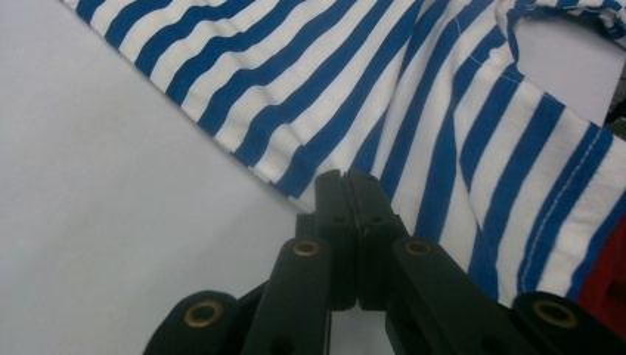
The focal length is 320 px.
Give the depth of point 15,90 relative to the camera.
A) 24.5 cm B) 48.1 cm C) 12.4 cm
C
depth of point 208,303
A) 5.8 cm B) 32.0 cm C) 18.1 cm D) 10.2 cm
A
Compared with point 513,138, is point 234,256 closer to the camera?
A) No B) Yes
B
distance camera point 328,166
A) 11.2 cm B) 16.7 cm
A
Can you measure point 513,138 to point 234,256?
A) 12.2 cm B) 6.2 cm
A
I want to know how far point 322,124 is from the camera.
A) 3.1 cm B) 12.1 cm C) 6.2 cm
B
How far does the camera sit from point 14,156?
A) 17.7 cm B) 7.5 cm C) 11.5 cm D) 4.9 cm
C
